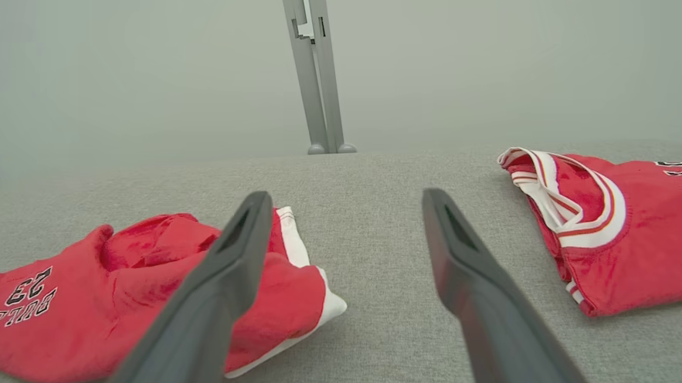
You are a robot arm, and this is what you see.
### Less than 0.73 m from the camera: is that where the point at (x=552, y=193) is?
yep

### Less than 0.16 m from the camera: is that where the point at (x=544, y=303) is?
nope

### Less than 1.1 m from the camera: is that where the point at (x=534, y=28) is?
yep

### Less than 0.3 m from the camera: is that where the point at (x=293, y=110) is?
nope

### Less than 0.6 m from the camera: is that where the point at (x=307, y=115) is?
nope

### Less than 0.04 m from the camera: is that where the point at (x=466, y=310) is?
nope

